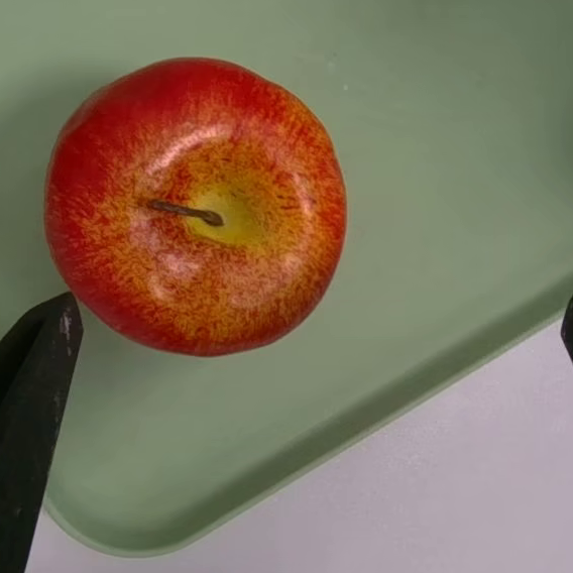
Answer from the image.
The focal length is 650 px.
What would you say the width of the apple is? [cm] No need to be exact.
~7 centimeters

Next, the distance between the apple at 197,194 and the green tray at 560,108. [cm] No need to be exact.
~16 centimeters

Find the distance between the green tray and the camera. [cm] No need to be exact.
~24 centimeters

